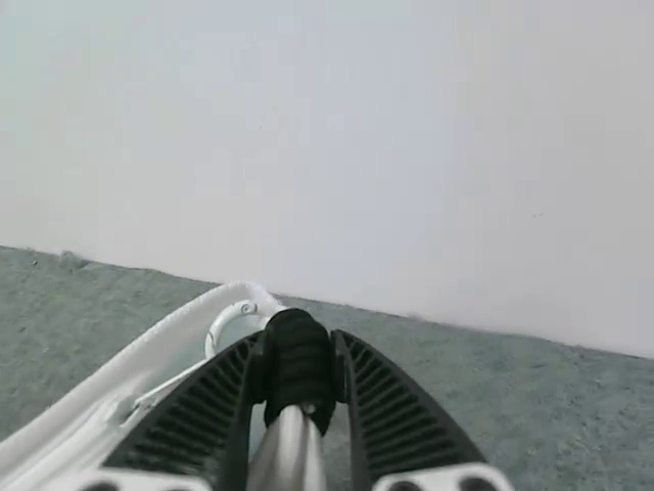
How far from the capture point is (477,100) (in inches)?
15.22

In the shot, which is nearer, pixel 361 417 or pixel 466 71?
pixel 361 417

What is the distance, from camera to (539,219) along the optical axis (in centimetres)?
44.0

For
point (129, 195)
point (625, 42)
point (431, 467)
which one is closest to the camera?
point (431, 467)

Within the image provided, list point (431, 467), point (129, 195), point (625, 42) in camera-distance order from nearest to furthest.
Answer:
1. point (431, 467)
2. point (625, 42)
3. point (129, 195)

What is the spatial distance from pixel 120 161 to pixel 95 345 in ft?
0.598

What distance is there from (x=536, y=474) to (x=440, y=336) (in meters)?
0.156

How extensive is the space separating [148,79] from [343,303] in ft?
0.977

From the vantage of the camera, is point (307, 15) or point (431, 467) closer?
point (431, 467)

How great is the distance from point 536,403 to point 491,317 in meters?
0.118

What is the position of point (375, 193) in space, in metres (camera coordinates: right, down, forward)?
(0.038, -0.050, 0.445)

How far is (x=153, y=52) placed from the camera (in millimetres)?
402

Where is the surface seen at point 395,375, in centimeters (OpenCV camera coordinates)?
(1.3, 2.9, 10.2)

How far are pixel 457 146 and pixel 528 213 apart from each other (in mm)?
97

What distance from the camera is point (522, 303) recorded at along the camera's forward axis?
492 millimetres

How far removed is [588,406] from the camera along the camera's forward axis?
1.323 ft

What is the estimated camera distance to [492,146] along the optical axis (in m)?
0.410

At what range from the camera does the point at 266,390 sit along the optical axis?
0.118 metres

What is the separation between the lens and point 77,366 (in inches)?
16.53

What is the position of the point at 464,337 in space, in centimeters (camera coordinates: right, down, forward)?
(13.1, 9.3, 47.2)

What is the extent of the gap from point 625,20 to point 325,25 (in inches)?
8.69

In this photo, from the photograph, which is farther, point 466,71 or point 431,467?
point 466,71

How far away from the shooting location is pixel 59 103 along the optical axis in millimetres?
441
